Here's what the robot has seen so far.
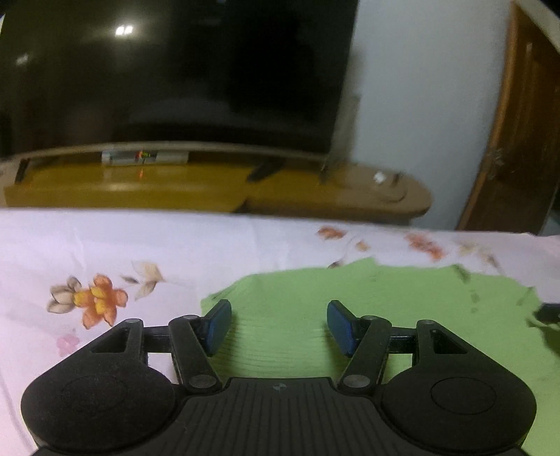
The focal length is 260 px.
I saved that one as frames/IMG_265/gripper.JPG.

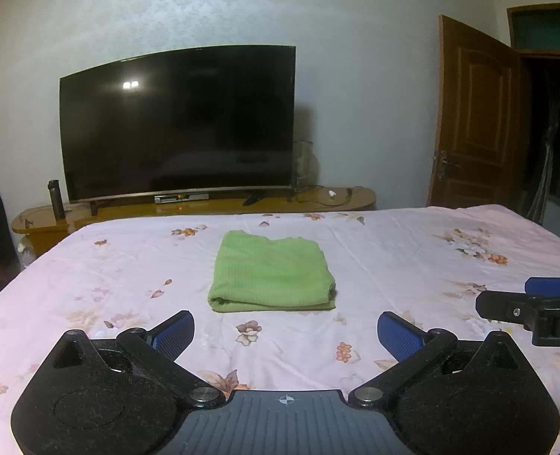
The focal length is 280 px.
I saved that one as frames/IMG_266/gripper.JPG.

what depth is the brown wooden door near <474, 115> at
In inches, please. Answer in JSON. {"answer_in": 54.3}
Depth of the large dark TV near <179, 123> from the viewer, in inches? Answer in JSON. {"answer_in": 45.2}
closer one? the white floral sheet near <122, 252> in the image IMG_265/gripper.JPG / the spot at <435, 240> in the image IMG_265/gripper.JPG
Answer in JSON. {"answer": "white floral sheet near <122, 252> in the image IMG_265/gripper.JPG"}
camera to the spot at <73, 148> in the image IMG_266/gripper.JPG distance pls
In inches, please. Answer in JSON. {"answer_in": 43.0}
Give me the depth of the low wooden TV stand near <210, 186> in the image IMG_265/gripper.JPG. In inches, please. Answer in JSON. {"answer_in": 23.1}
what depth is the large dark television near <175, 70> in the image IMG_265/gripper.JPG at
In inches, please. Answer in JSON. {"answer_in": 21.0}
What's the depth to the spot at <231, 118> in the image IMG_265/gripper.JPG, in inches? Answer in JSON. {"answer_in": 24.7}
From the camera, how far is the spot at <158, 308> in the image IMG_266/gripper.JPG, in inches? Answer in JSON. {"answer_in": 16.7}
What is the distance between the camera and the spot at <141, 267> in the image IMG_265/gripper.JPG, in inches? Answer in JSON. {"answer_in": 7.4}
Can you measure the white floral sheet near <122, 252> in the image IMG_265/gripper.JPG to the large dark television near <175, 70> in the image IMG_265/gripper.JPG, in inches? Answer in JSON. {"answer_in": 21.5}
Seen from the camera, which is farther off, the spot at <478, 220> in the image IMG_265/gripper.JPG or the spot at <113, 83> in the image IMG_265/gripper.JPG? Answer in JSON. {"answer": "spot at <478, 220> in the image IMG_265/gripper.JPG"}
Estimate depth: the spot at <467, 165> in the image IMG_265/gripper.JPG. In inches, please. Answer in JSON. {"answer_in": 43.2}
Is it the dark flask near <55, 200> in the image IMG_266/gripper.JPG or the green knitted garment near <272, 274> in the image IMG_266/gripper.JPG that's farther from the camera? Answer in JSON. {"answer": "dark flask"}
